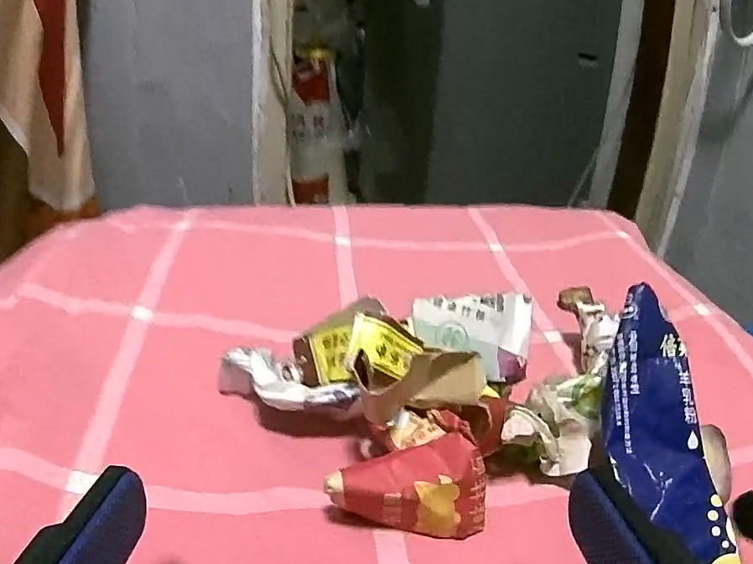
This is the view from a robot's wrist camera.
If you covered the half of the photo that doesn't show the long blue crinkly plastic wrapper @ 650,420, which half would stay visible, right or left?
right
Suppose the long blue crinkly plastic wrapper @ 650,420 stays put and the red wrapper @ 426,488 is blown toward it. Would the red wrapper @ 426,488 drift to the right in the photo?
yes
